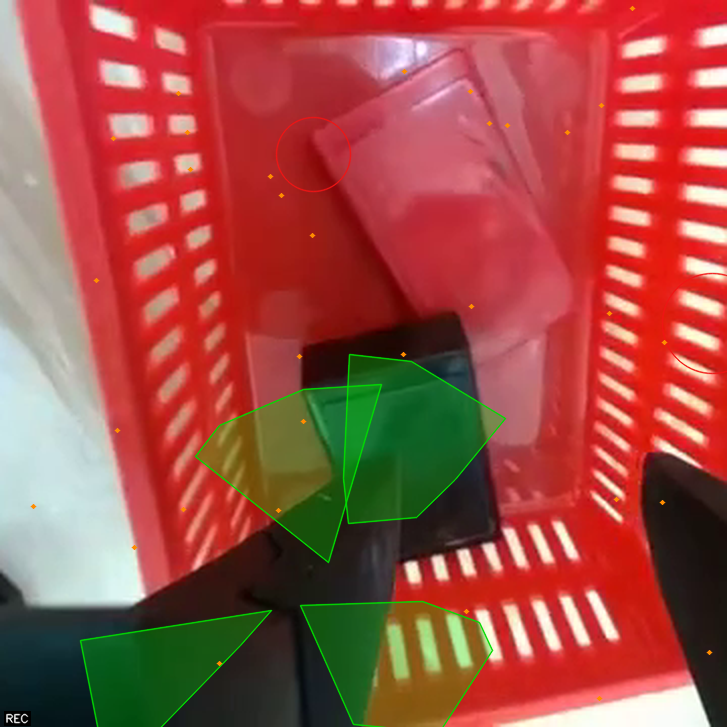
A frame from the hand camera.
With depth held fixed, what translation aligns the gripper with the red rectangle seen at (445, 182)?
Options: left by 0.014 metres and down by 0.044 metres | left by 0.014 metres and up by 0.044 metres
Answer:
left by 0.014 metres and up by 0.044 metres
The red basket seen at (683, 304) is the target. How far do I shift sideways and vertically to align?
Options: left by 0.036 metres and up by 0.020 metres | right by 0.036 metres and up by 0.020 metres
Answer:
right by 0.036 metres and up by 0.020 metres
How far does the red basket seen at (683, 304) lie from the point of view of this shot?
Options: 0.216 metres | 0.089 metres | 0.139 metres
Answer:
0.139 metres
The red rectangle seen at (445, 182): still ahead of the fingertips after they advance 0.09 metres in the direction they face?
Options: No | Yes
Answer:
No
